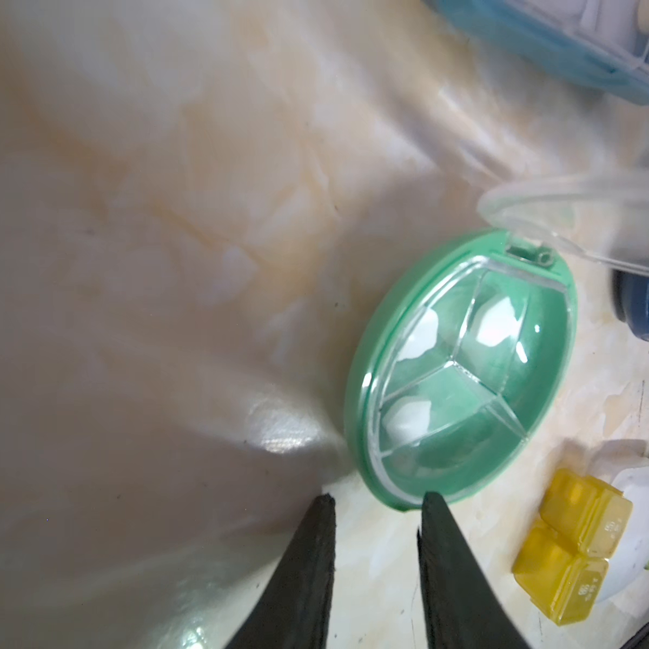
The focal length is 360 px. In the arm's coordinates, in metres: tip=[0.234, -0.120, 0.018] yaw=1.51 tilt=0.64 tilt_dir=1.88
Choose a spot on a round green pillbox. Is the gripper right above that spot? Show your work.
Round green pillbox: at (462, 365)
Spot straight below the gripper: (356, 505)
Error right in the picture ≈ 0.029 m
Error up in the picture ≈ 0.035 m
Picture right, in the arm's axes = (cos(yaw), sin(yaw)) = (cos(1.51), sin(1.51)) = (0.061, 0.998)
Picture up, in the arm's axes = (-sin(yaw), cos(yaw)) = (-0.998, 0.061)
Move = error right * picture right + error up * picture up = 0.029 * (0.061, 0.998) + 0.035 * (-0.998, 0.061) = (-0.033, 0.031) m
Goal = tip + move = (0.234, -0.120) + (-0.033, 0.031) = (0.201, -0.089) m
Distance to move = sqrt((-0.033)^2 + 0.031^2) = 0.045 m
Lined up (within 0.02 m)? 0.045 >= 0.02, so no
